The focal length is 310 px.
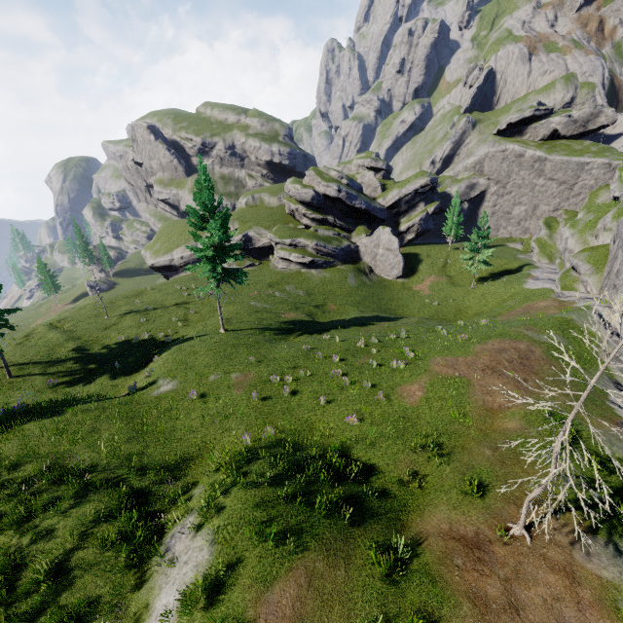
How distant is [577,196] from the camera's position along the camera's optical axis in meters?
53.1

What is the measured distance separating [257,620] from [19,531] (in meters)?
10.9

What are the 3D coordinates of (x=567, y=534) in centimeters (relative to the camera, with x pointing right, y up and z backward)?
(811, -709, -988)

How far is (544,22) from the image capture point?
7644 centimetres

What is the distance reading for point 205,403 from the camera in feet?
63.4

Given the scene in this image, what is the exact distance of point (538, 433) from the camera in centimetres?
1432

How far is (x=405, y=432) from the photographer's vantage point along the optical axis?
630 inches

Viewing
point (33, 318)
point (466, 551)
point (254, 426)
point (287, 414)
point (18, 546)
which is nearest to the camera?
point (466, 551)

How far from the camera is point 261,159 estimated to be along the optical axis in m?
70.2

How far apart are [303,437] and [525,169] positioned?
219ft

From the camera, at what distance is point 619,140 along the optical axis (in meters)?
58.9

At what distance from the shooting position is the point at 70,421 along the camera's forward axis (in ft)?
58.9

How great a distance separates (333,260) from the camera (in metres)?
52.9

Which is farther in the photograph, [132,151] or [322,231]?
[132,151]

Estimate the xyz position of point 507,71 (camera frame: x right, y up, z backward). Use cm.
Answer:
(4719, 5773, -7494)

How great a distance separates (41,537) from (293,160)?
7362 cm

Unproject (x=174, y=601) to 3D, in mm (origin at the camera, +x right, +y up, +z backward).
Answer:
(-4003, -8476, -9117)

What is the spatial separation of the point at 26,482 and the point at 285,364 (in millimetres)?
14856

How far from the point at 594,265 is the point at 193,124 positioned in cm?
8065

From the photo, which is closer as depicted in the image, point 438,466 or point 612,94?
point 438,466

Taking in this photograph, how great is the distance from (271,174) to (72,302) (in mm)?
53812

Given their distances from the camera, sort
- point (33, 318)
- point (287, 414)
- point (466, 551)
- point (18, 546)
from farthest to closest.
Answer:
point (33, 318)
point (287, 414)
point (18, 546)
point (466, 551)

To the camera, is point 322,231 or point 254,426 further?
point 322,231
